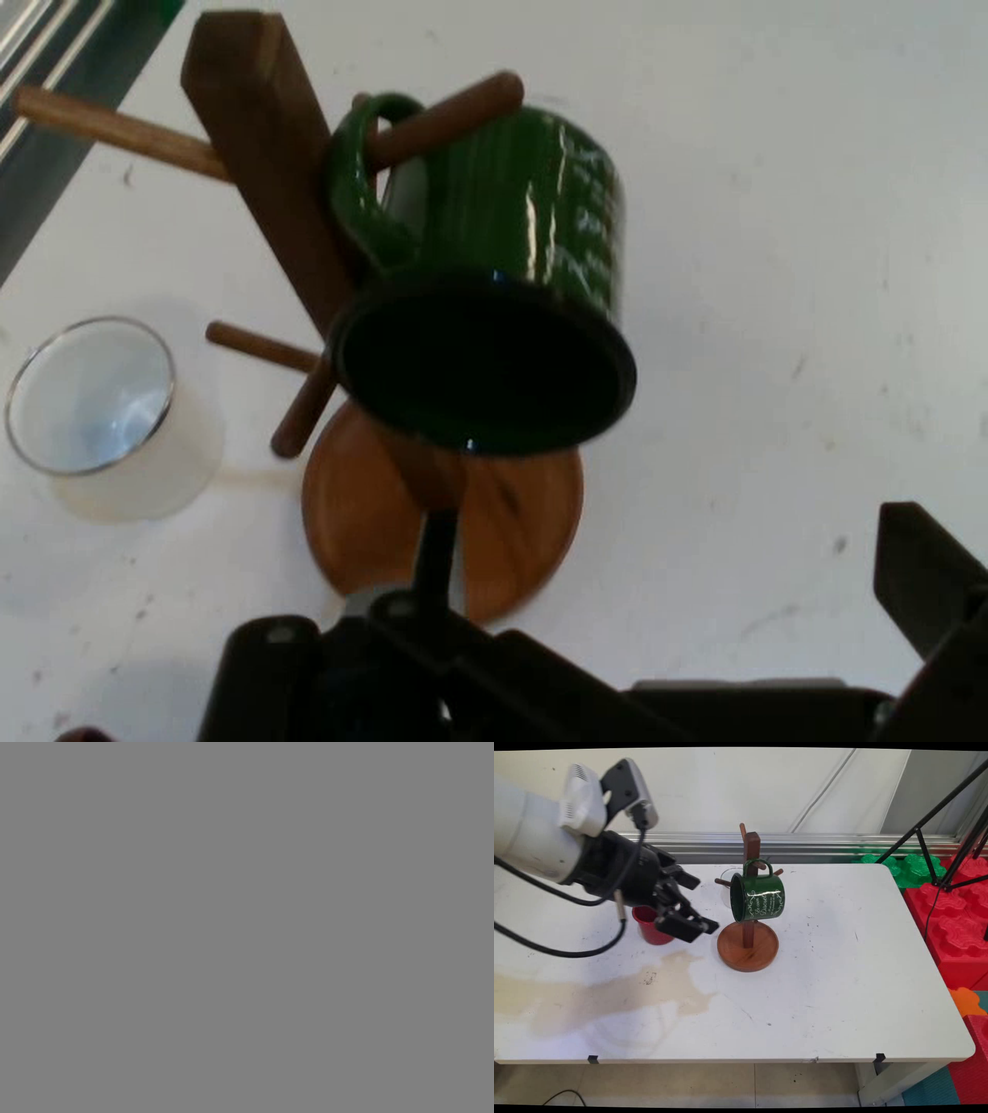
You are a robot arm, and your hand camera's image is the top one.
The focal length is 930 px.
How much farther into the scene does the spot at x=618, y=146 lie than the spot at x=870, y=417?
About 0.106 meters

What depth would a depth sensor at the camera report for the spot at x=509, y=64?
About 0.644 meters

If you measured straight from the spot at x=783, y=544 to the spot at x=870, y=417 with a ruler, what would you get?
About 0.085 meters

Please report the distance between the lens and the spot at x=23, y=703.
About 0.477 meters

